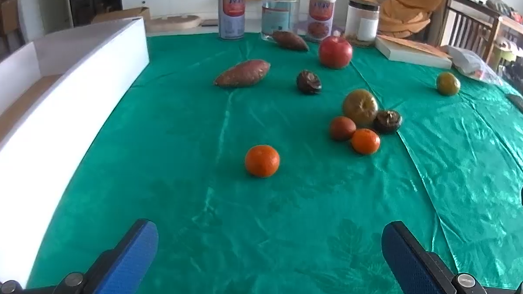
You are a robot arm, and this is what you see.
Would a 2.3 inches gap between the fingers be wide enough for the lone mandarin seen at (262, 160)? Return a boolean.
True
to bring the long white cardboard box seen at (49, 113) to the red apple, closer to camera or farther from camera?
Farther
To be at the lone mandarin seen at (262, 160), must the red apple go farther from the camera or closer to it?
Closer
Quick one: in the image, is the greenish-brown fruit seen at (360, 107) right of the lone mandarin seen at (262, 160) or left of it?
Right
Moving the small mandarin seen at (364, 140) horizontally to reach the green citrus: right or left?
Right
